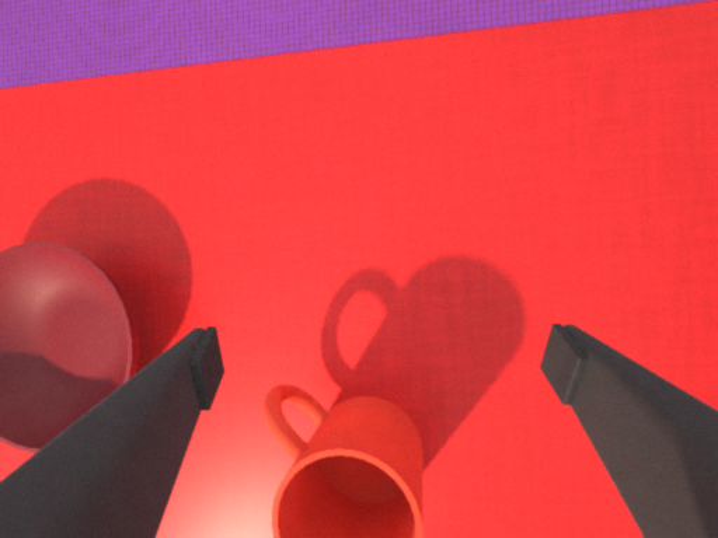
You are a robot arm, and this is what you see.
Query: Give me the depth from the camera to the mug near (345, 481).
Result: 271 mm
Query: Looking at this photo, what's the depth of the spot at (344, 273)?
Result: 276 mm
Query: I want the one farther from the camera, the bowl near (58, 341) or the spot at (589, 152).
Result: the bowl near (58, 341)
